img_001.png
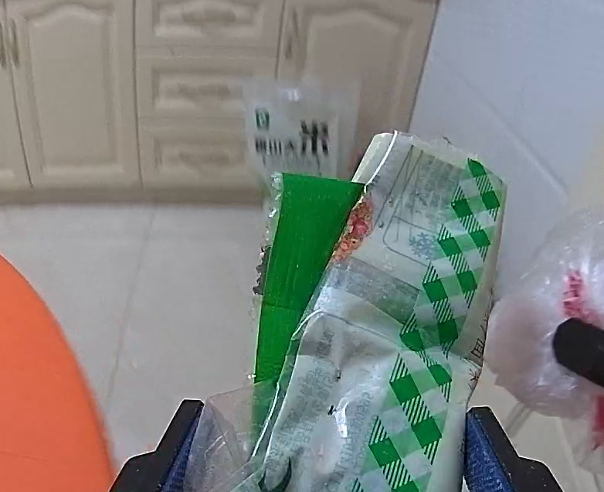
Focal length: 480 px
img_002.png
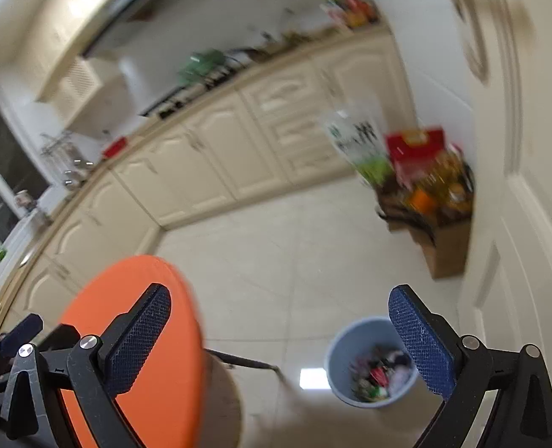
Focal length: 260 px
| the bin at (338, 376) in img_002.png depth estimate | 61.9 cm |
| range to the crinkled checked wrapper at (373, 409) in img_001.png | 10.5 cm |
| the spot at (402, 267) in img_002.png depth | 96.9 cm |
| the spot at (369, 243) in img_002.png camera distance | 112.6 cm |
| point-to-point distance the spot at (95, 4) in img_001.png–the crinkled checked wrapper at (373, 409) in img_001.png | 149.0 cm |
